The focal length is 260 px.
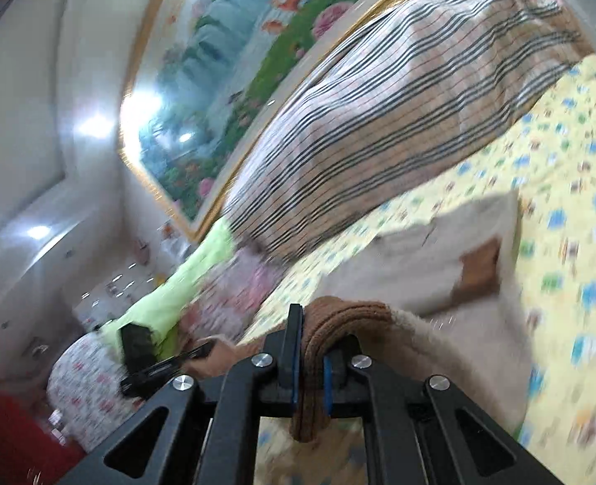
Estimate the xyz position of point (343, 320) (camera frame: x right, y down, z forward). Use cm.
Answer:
(1.8, 3.0, 9.5)

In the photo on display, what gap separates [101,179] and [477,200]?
2607 millimetres

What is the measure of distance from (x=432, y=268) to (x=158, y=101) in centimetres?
152.9

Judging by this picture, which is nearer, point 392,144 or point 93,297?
point 392,144

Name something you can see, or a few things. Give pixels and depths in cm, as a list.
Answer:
- brown hem (345, 308): 9.9 cm

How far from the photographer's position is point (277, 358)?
0.277 feet

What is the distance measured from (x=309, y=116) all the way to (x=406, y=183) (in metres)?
0.311

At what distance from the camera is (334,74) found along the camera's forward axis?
61.0 cm

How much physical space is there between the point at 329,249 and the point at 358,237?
0.124m

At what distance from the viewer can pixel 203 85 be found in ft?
3.155

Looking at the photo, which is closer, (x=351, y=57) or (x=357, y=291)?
(x=357, y=291)

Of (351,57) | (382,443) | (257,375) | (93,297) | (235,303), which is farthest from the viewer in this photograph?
(93,297)

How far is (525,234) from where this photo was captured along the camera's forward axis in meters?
0.240

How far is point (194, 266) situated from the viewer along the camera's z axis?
0.985 m

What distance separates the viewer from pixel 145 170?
1578mm

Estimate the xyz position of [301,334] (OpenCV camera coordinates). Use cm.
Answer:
(0.1, 3.7, 9.8)

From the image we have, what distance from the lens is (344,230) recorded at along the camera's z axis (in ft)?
2.494

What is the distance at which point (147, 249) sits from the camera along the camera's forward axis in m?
2.531
